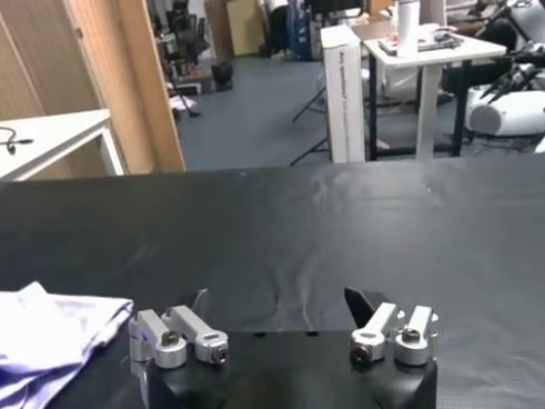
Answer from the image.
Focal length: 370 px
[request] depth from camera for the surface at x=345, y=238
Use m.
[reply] 0.43 m
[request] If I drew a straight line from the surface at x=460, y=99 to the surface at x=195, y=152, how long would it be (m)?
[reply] 1.98 m
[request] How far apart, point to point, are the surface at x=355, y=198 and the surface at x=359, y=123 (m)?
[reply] 0.82 m
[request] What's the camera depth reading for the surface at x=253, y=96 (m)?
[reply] 4.52 m
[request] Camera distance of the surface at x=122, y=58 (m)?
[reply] 2.20 m
